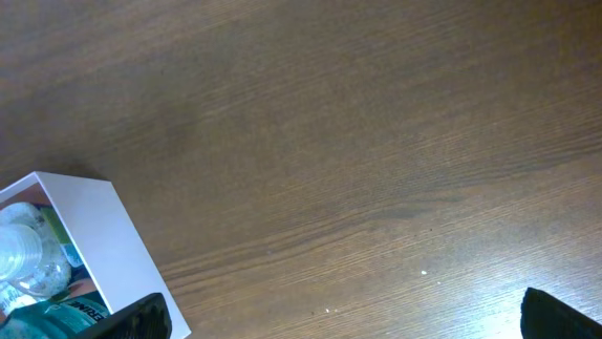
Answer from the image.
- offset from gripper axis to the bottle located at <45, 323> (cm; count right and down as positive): -22.2, 13.2
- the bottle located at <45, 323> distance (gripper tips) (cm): 28.5
